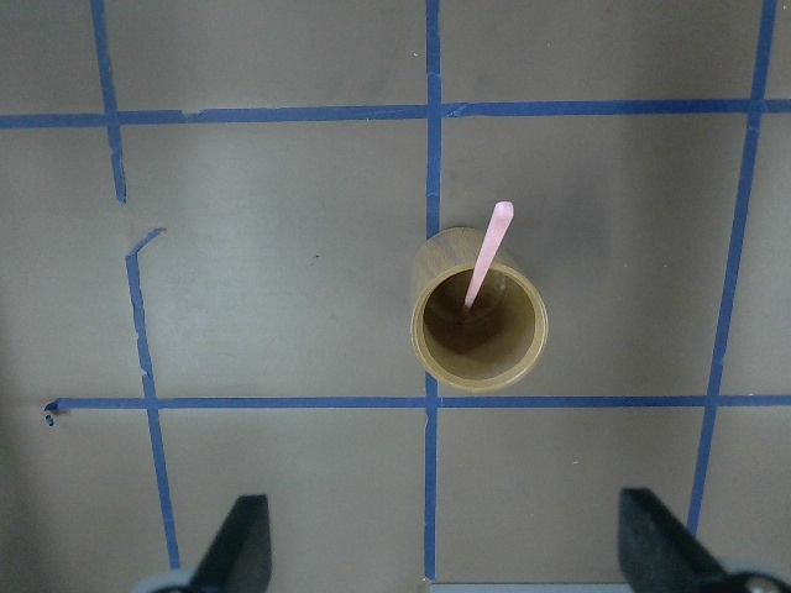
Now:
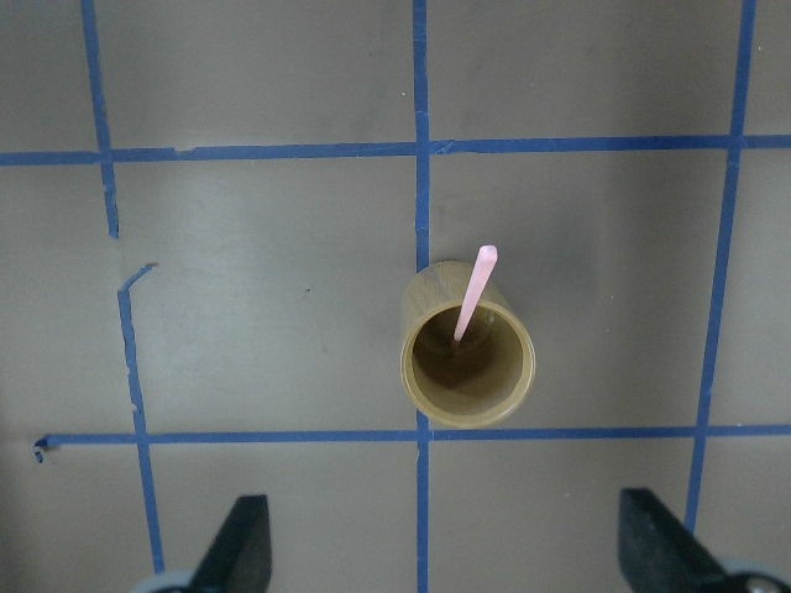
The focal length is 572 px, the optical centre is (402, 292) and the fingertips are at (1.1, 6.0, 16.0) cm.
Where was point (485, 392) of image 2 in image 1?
[495, 357]
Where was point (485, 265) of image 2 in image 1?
[500, 222]
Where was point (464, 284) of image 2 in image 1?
[476, 248]
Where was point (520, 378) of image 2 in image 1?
[532, 344]
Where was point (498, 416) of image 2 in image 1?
[509, 381]
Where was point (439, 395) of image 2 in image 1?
[449, 360]
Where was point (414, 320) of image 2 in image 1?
[425, 284]
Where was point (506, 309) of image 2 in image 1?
[518, 273]
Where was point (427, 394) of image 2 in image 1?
[437, 359]
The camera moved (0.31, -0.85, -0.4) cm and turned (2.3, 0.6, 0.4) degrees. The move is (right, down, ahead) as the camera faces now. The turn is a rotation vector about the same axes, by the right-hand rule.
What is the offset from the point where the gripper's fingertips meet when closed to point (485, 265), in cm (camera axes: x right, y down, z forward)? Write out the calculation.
Match in image 1: (500, 222)
Lens distortion: small
Corrected for the turn = (500, 222) rotated by (-2.3, -0.6, -0.4) degrees = (493, 245)
Shift in y = 245 - 265 = -20 px
Pixels from centre = 245 - 292 = -47 px
Depth = (focal length * move down - pixels from centre * move ahead) / shift = (572 * (-0.85) - (-47) * (-0.4)) / (-20) = (-486.2 - 18.8) / (-20) = -505 / (-20) = 25.2 cm
Right of the camera = (x - centre x) * depth / focal length = (485 - 402) * 25.2 / 572 = 3.7 cm
Down from the camera = (y - centre y) * depth / focal length = (265 - 292) * 25.2 / 572 = -1.2 cm
From the fingertips = (right, down, depth) - fingertips = (3.7, -1.2, 25.2) - (1.1, 6.0, 16.0) = (2.6, -7.2, 9.2) cm
Is that point where the fingertips would close? no
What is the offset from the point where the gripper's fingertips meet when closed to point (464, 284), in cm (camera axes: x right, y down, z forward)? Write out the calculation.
Match in image 1: (476, 248)
Lens distortion: small, but the point shifts too little to triangulate reliably
Depth by eye ≈ 37.7 cm
Right of the camera = (x - centre x) * depth / focal length = (464 - 402) * 37.7 / 572 = 4.1 cm
Down from the camera = (y - centre y) * depth / focal length = (284 - 292) * 37.7 / 572 = -0.5 cm
From the fingertips = (right, down, depth) - fingertips = (4.1, -0.5, 37.7) - (1.1, 6.0, 16.0) = (3.0, -6.5, 21.7) cm
Is that point where the fingertips would close? no
